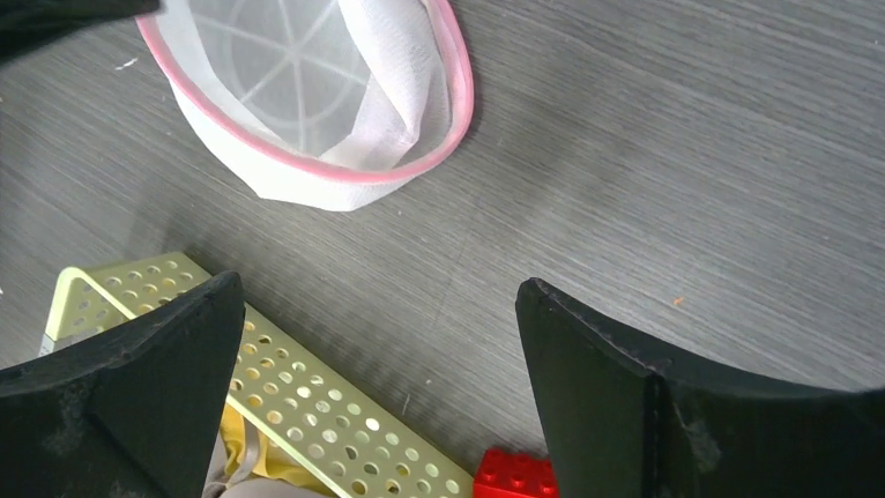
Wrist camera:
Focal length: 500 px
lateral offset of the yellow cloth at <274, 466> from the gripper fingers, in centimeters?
left by 7.1 centimeters
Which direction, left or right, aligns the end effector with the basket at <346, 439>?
left
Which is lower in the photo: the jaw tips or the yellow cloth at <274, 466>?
the yellow cloth at <274, 466>
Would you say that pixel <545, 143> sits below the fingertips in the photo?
no
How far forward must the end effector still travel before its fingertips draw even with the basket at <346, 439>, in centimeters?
0.8 centimeters
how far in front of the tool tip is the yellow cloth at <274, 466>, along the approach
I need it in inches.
0.2 inches
